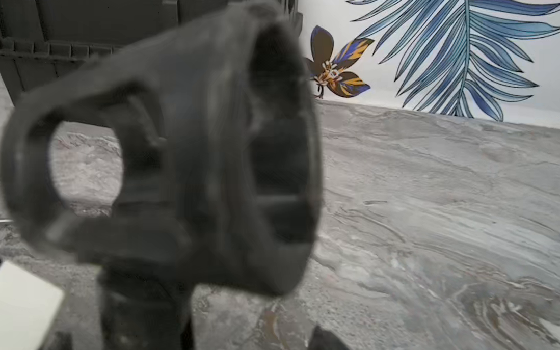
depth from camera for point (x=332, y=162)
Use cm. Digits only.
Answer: 43.4
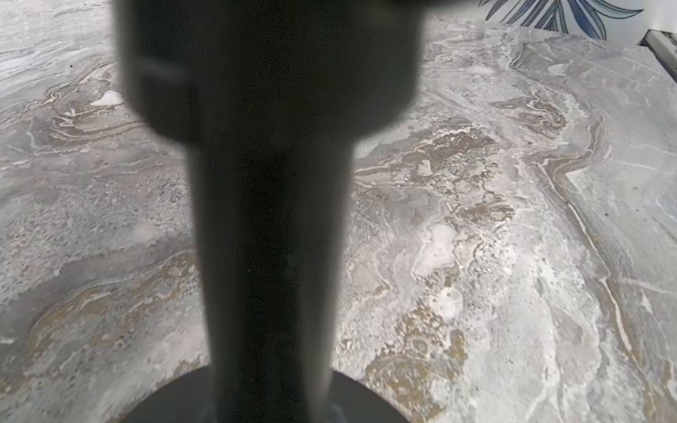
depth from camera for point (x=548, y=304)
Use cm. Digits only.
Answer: 21.3
